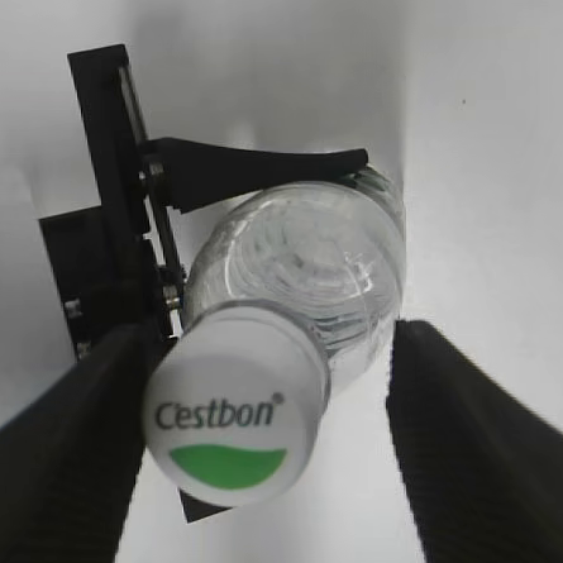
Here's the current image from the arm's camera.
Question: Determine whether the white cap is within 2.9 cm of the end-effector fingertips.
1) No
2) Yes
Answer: 2) Yes

